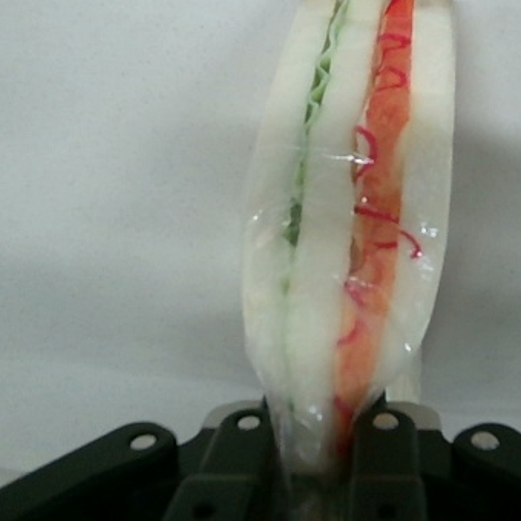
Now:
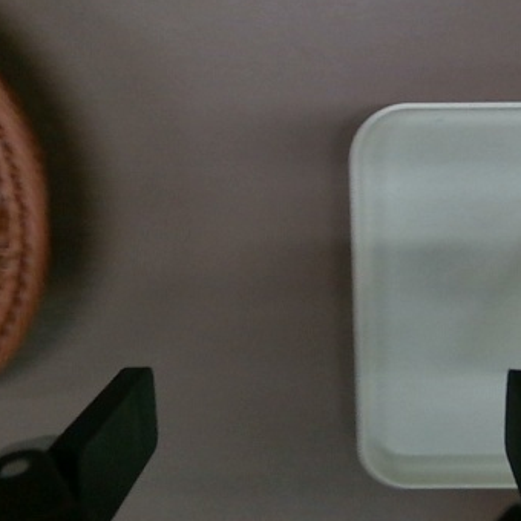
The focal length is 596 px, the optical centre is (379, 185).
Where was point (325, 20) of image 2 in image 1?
out of view
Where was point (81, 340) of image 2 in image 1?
out of view
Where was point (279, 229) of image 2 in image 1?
out of view
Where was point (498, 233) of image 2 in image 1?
[139, 100]
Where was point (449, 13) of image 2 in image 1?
out of view
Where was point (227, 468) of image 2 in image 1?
out of view
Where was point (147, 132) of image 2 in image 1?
out of view
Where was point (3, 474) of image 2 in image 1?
on the gripper
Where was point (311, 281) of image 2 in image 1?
out of view
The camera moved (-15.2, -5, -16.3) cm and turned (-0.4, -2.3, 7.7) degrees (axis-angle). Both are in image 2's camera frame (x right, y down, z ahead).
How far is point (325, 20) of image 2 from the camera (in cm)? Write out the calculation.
In image 1: out of view, so can't triangulate
Estimated depth: about 34.2 cm
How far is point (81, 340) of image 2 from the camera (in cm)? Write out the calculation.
In image 1: out of view, so can't triangulate
Estimated depth: about 39.7 cm
